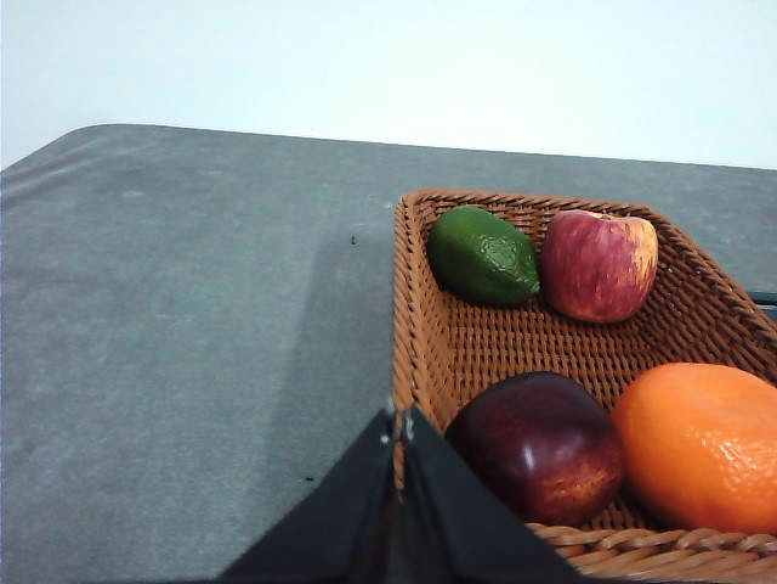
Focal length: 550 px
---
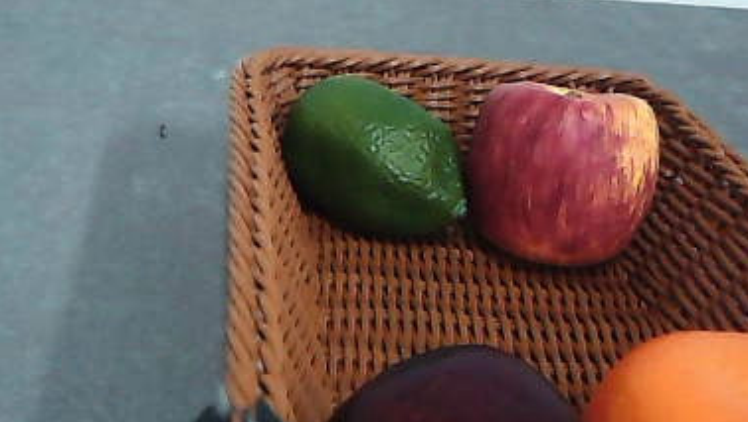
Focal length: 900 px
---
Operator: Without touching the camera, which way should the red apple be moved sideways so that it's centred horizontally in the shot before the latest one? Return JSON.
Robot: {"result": "left"}
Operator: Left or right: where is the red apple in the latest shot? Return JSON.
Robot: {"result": "right"}
